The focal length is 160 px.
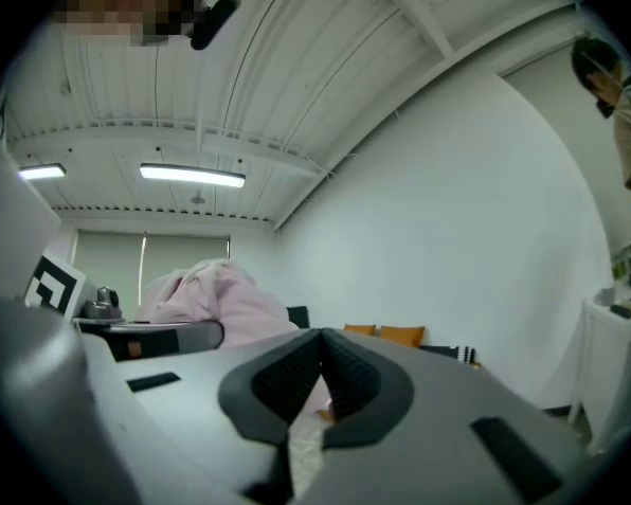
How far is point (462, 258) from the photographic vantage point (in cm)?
82.3

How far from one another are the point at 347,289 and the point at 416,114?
1881mm

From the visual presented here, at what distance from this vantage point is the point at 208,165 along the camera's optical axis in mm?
1685

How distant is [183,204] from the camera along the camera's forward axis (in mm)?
2325

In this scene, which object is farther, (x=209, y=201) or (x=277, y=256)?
(x=277, y=256)

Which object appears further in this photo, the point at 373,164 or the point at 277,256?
the point at 277,256

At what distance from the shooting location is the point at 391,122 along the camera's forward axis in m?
1.228

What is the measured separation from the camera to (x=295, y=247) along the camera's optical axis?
2821 mm

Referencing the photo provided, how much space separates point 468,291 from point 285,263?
289.3 centimetres

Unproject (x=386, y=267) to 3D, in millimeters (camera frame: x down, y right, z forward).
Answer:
(134, 628, 1328)

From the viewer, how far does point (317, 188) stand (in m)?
2.328

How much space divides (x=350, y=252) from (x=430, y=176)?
1054mm

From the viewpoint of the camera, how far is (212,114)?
1082 millimetres

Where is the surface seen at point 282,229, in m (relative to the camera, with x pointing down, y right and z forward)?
(-0.502, -0.725, 3.405)

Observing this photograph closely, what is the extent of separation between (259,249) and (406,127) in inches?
121.45

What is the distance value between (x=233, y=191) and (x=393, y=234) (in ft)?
7.786

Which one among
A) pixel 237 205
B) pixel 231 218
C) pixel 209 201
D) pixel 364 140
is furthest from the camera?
pixel 231 218

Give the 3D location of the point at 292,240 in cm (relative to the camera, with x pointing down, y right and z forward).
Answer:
(-21.5, -42.4, 294.6)

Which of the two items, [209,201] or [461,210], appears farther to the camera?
[209,201]

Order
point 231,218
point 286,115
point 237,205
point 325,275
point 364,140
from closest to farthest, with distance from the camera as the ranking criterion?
point 286,115, point 364,140, point 325,275, point 237,205, point 231,218

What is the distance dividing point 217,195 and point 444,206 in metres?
2.940

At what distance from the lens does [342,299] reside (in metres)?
1.784

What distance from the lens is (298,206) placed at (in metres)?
2.846
